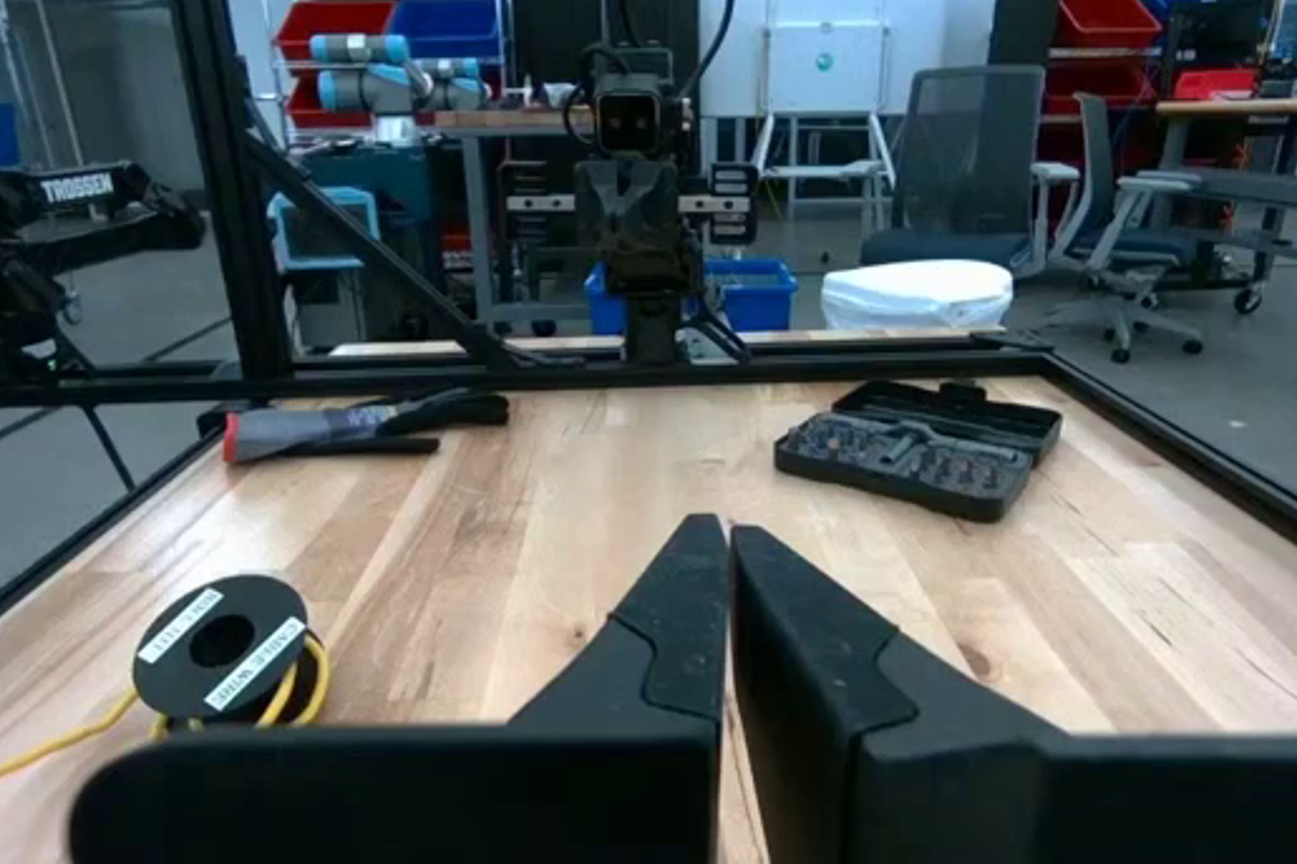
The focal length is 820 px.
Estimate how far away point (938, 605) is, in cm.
42.1
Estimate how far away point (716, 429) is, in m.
0.66
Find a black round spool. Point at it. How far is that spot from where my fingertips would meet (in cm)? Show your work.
Where the fingertips would meet: at (730, 554), depth: about 10.9 cm
Black round spool: at (253, 600), depth: about 35.0 cm
Ahead = object depth - fingertip depth = 35.0 - 10.9 = 24.1 cm
Right of the fingertips: about -18.3 cm
Down from the fingertips: about 6.1 cm
Straight-line distance = sqrt(ahead^2 + right^2 + down^2) = sqrt(24.1^2 + (-18.3)^2 + 6.1^2) = 30.9 cm
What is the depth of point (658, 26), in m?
4.03
